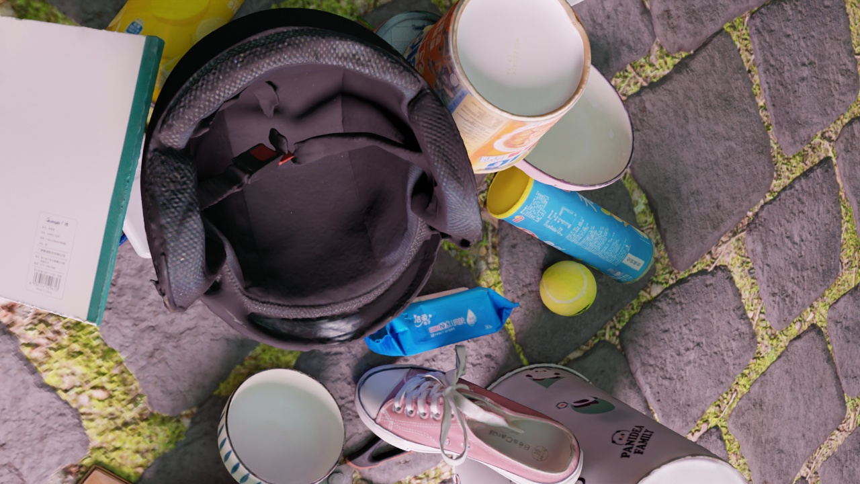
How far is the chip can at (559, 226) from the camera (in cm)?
71.3
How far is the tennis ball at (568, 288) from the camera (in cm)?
72.5
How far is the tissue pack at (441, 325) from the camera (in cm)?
63.5
